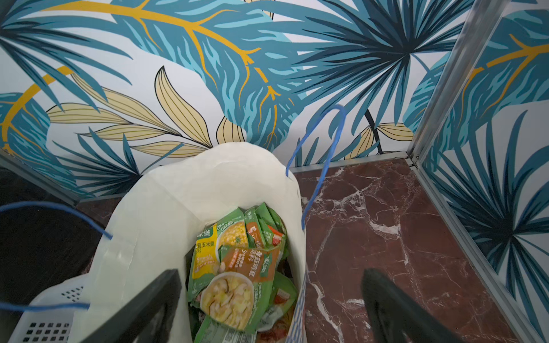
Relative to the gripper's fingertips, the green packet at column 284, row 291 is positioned 2 cm right, 23 cm down and 14 cm forward.
